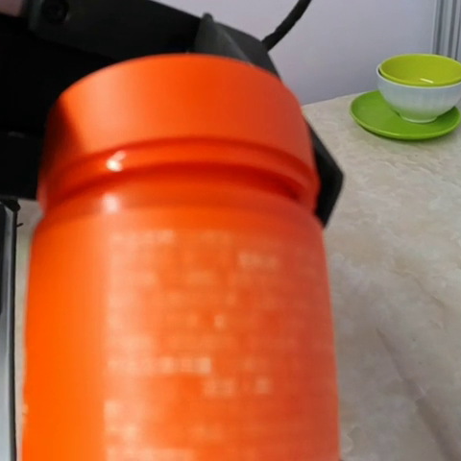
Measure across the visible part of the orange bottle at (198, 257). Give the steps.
Real size: about 4.5 cm
Opposite edges: (32, 257), (324, 257)
Apparent size = 324 - 32 = 292 px
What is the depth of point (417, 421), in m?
0.305
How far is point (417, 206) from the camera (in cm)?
48.5
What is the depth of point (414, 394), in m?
0.321
